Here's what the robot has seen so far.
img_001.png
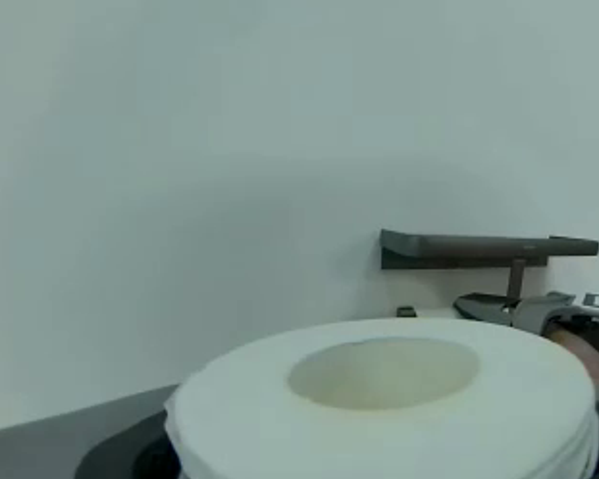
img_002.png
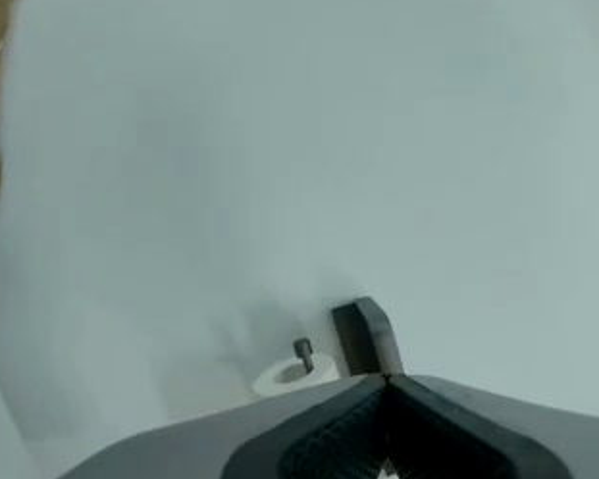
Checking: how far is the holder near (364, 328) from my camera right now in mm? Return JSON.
{"result_mm": 271}
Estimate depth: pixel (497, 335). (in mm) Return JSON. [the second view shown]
{"result_mm": 371}
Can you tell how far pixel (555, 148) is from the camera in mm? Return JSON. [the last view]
{"result_mm": 375}
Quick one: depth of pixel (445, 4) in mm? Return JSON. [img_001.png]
{"result_mm": 349}
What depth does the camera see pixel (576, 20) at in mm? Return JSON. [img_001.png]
{"result_mm": 348}
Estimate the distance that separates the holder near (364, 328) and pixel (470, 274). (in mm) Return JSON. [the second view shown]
{"result_mm": 210}
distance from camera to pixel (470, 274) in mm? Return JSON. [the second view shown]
{"result_mm": 368}
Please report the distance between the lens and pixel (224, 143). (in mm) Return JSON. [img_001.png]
{"result_mm": 349}
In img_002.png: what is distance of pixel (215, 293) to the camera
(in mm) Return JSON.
{"result_mm": 355}
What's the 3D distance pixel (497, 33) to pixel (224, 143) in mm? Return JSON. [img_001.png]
{"result_mm": 468}
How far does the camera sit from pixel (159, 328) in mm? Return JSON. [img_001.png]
{"result_mm": 351}
